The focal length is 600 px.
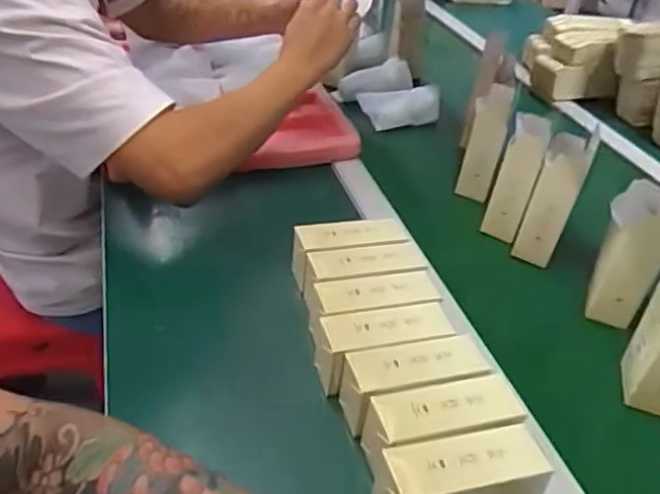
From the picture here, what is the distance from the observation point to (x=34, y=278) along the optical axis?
80.7 cm

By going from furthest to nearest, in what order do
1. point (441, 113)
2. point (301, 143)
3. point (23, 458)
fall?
point (441, 113), point (301, 143), point (23, 458)

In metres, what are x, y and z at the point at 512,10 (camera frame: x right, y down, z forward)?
(0.450, -0.582, 1.481)

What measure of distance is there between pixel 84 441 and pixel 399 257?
1.040ft

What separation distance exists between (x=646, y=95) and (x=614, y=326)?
20.93 inches

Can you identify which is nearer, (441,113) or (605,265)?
(605,265)

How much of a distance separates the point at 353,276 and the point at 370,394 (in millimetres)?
133

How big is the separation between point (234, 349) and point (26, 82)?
35.5 centimetres

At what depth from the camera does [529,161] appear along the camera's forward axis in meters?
0.660

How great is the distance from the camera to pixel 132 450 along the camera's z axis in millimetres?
381

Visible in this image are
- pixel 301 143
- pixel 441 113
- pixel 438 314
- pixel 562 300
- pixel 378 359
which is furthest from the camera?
pixel 441 113

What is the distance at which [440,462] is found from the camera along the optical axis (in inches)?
15.89

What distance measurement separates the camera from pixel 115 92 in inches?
22.45

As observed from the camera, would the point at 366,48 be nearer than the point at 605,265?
No

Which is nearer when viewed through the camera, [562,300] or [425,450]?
[425,450]

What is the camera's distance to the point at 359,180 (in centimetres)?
82.0

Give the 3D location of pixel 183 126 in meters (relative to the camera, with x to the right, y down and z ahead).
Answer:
(-0.146, -0.121, 0.602)

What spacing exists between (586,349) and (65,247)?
0.634 metres

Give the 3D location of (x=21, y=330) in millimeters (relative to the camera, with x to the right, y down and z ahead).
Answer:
(-439, 119, 857)

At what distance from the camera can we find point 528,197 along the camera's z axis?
0.672m

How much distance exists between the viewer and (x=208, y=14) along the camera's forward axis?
0.864 meters

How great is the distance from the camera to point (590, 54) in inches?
40.05

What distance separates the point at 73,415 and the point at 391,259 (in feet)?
1.009
